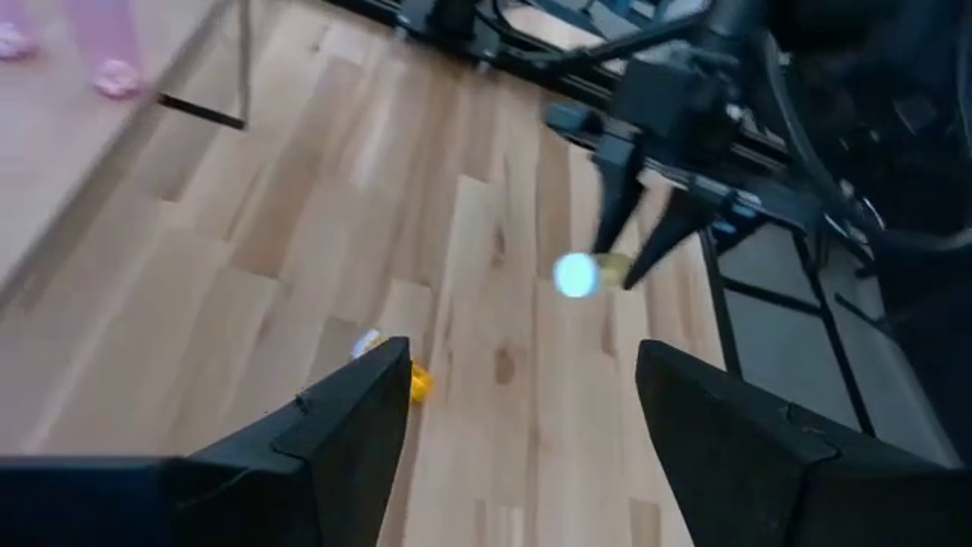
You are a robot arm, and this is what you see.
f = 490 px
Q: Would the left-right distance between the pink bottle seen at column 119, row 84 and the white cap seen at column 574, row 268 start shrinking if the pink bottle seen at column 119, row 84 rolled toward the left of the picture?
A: no
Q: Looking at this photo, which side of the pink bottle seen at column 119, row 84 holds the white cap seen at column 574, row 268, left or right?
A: right
